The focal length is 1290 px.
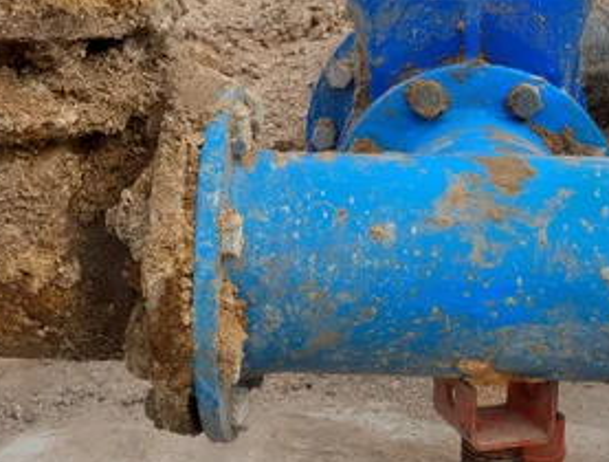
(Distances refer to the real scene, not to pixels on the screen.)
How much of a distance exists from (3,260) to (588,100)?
2.66 meters

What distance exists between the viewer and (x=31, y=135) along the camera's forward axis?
3.74 feet

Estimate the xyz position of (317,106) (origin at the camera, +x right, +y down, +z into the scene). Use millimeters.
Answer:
(20, -192, 1990)

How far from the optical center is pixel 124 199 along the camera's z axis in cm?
111

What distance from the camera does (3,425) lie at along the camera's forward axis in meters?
3.38

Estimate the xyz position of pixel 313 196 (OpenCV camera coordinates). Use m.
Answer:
(0.01, -0.03, 1.12)

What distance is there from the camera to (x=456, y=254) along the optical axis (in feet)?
3.59

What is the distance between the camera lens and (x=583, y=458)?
318 centimetres

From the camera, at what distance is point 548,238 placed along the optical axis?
1099mm

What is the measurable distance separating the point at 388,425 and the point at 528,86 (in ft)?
6.17

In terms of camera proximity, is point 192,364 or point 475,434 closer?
point 192,364

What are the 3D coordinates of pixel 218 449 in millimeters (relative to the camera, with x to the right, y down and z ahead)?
(-206, 526, 3148)

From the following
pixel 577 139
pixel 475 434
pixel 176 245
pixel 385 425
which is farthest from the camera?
pixel 385 425

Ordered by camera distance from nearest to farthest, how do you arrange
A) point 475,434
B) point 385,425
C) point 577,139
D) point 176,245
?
point 176,245 → point 475,434 → point 577,139 → point 385,425

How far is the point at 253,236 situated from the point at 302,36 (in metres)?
3.00

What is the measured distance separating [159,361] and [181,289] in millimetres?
70

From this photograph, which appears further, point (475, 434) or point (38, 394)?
point (38, 394)

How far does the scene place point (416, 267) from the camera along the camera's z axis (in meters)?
1.09

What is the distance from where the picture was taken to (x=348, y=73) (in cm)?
193

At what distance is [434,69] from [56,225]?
71cm

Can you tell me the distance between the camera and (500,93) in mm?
1637

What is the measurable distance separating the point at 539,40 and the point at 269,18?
2403 millimetres

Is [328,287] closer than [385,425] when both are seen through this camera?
Yes
